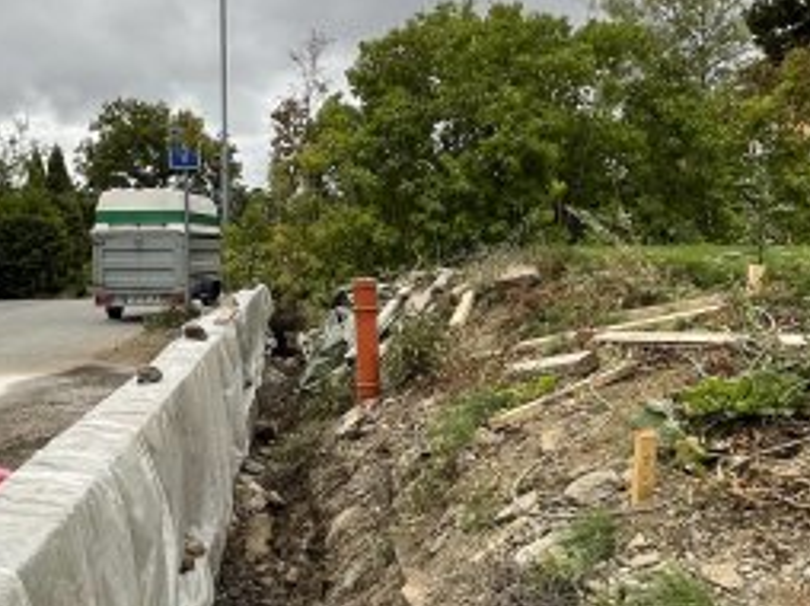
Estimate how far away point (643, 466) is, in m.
3.83
